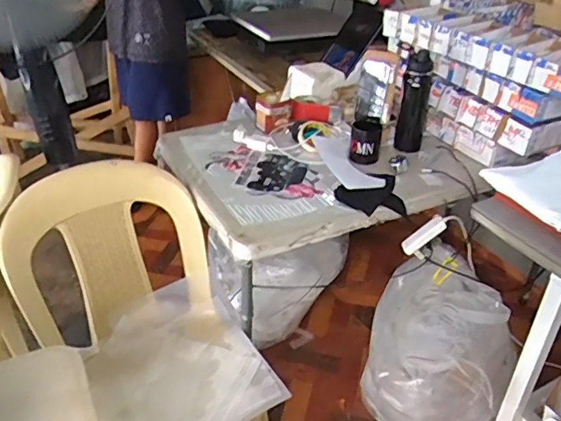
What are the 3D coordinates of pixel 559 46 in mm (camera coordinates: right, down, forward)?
(708, -416, 1327)

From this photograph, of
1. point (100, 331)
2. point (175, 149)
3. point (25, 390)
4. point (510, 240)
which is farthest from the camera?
point (175, 149)

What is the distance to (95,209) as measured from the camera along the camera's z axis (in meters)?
1.27

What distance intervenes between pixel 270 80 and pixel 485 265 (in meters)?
1.20

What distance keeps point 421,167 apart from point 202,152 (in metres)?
0.60

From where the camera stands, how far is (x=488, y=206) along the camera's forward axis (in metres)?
1.07

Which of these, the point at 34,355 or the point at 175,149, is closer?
the point at 34,355

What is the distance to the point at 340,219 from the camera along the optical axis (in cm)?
122.5

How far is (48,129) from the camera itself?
4.569ft

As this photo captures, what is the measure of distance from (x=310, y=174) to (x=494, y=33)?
0.61 meters

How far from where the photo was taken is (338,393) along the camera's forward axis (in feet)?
5.63

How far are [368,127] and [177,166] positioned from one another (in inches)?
20.91

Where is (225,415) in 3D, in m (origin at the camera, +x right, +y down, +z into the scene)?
(-0.117, 0.433, 1.136)

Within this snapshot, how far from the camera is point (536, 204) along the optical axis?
991 mm

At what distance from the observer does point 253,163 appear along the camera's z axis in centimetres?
146.4

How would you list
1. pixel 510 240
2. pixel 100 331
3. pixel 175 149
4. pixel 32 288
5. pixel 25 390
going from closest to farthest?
1. pixel 25 390
2. pixel 510 240
3. pixel 32 288
4. pixel 100 331
5. pixel 175 149

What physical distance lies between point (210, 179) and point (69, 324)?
3.776ft

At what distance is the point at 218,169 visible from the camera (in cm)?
143.9

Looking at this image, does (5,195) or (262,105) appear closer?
(5,195)

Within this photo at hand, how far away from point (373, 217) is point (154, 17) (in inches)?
58.54

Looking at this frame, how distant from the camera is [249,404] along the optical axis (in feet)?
3.80

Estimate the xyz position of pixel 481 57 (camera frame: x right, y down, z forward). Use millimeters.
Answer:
(529, -402, 1385)
